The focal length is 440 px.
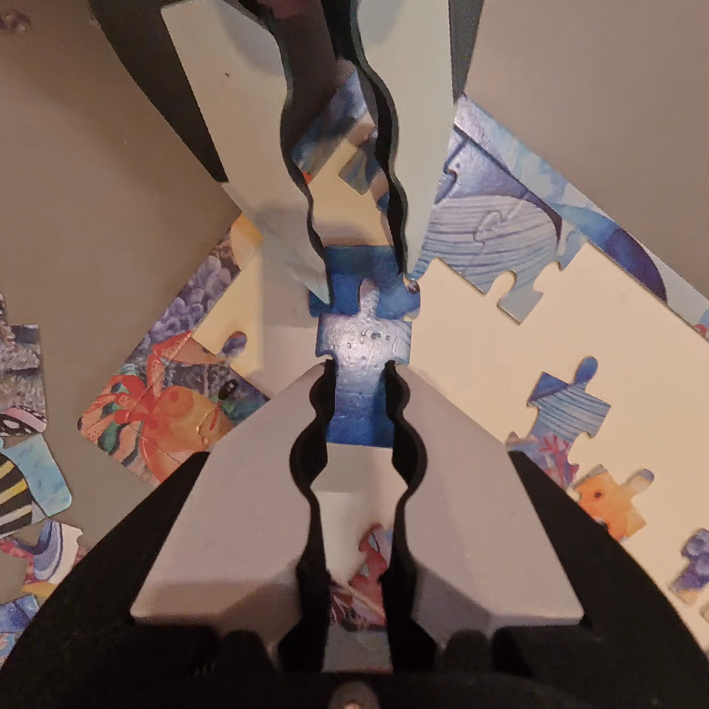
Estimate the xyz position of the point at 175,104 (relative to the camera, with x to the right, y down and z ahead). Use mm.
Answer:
(-47, -64, 125)

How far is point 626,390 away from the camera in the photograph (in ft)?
0.64

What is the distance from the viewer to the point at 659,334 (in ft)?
0.64

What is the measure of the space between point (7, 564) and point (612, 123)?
0.33 metres

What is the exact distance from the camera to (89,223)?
19.7 cm

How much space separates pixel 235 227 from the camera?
19.7 centimetres

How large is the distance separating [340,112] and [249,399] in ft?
0.42

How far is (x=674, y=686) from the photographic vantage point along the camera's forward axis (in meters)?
0.05

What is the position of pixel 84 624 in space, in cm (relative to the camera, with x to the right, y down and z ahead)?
(-3.8, 3.8, 5.7)

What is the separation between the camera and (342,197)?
7.83 inches

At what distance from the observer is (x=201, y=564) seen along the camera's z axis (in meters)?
0.07

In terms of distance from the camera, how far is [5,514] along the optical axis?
0.18 meters

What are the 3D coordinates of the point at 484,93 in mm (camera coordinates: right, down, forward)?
(56, -109, 203)

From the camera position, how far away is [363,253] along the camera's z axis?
19.7 cm
